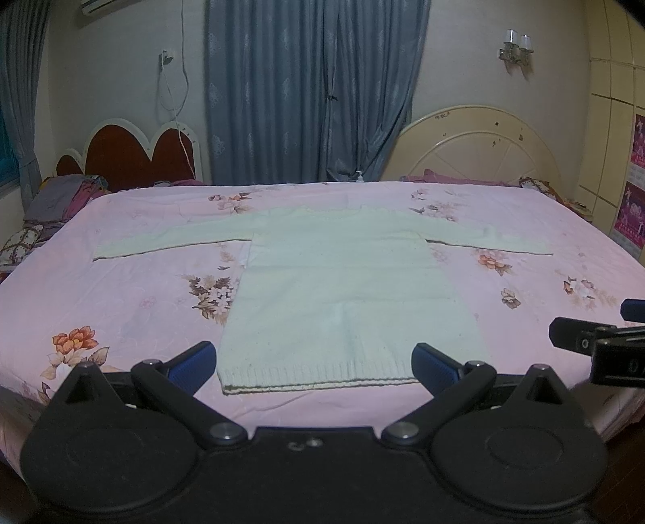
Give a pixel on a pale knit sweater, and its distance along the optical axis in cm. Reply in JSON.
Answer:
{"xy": [342, 290], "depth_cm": 47.8}

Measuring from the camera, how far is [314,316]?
424 millimetres

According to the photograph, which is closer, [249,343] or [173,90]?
[249,343]

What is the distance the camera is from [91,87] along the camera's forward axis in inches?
58.20

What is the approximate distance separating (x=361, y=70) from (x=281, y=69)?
51.5cm

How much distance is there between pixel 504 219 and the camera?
766 millimetres

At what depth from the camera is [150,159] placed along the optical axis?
5.946 feet

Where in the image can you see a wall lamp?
(516, 44)

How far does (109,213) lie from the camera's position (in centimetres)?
72.9

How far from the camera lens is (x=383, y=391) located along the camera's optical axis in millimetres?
315

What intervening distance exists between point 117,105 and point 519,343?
2.557 meters

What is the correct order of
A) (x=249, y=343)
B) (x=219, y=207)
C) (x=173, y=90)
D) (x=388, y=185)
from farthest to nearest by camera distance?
1. (x=173, y=90)
2. (x=388, y=185)
3. (x=219, y=207)
4. (x=249, y=343)

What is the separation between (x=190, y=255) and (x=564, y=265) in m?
0.850

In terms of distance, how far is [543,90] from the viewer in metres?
1.588

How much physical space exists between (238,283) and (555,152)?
2836 millimetres

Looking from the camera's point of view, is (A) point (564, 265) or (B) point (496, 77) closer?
(A) point (564, 265)

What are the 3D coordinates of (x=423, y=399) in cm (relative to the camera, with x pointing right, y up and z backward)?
(12.1, -14.4, -30.3)

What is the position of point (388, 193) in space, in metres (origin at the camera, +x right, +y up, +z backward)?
(0.227, 0.249, -0.901)

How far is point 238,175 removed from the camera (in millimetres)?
1932

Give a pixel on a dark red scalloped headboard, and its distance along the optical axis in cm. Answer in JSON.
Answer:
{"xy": [132, 157], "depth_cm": 178.6}

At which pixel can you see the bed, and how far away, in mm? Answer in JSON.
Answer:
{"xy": [132, 290], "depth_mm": 467}
